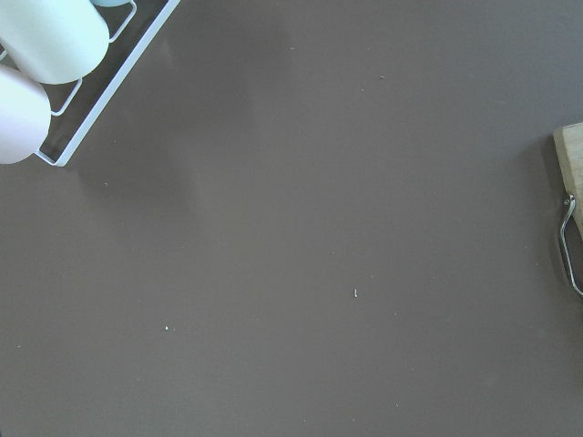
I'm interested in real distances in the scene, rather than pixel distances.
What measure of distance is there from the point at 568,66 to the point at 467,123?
4.24 inches

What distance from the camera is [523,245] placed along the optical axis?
399mm

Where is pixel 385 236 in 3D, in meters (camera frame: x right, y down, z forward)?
(0.089, 0.014, 0.404)

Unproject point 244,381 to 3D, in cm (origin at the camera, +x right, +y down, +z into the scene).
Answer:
(-4.6, 15.7, 41.2)

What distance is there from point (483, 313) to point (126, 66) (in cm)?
41.5

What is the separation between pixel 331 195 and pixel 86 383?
30.5 cm

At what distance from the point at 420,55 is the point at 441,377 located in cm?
30.6

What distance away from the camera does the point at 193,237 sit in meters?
0.412

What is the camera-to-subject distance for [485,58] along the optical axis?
0.398 meters

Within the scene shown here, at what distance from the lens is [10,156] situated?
12.81 inches

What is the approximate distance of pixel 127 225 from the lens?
415mm

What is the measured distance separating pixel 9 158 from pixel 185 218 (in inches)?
5.93

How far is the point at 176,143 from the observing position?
0.412m

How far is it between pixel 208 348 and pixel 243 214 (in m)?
0.135

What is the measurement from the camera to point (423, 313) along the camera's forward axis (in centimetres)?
40.4

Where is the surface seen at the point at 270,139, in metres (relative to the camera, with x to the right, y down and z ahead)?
(-0.021, -0.078, 0.408)

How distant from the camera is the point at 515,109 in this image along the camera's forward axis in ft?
1.303

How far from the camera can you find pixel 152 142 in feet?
1.354
